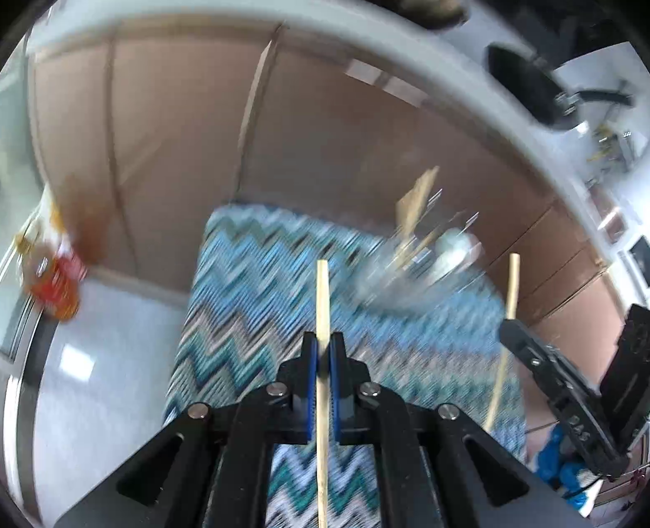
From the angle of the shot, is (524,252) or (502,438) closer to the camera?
(502,438)

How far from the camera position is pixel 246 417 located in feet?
0.211

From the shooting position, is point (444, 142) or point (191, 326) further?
point (444, 142)

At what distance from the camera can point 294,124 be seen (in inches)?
12.02

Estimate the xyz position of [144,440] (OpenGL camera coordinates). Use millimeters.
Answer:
(-481, -463, -424)

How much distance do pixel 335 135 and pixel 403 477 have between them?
356mm

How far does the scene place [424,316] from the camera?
0.395m

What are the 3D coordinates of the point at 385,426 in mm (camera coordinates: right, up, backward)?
(18, -47, -62)

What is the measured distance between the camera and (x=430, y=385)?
321 mm

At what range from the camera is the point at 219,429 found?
0.208 feet

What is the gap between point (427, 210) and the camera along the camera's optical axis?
411mm

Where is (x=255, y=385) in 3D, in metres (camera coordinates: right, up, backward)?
(-0.076, -0.131, -0.248)

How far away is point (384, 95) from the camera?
0.874 ft

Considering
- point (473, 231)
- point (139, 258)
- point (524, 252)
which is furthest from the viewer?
point (139, 258)

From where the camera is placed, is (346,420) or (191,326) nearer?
(346,420)

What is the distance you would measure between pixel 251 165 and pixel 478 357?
1.660ft

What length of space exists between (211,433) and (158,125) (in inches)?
16.03

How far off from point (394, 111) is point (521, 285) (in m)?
0.627

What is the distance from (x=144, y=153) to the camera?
1.040 ft

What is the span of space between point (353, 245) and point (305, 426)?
1.250 ft

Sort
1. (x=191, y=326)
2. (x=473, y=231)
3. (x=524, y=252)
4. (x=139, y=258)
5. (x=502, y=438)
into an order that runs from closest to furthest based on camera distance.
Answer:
1. (x=191, y=326)
2. (x=502, y=438)
3. (x=473, y=231)
4. (x=524, y=252)
5. (x=139, y=258)

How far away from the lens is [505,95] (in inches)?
8.92

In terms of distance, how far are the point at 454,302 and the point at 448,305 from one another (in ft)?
0.064
